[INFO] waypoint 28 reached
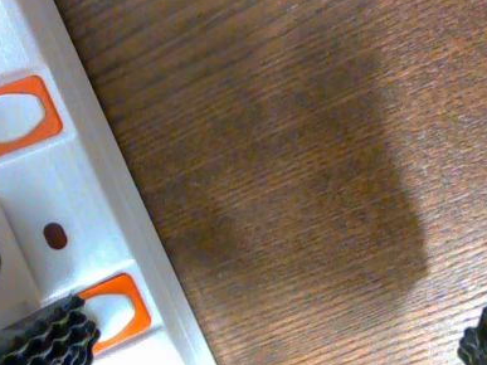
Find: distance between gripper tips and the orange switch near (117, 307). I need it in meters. 0.042
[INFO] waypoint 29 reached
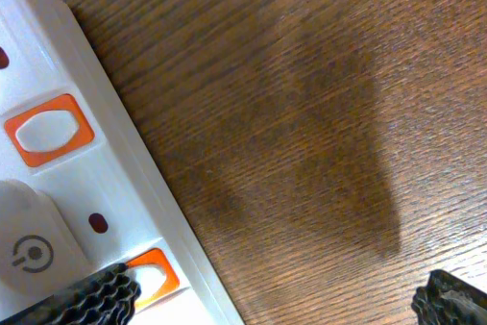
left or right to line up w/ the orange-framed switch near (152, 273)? left
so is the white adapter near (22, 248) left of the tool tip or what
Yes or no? Yes
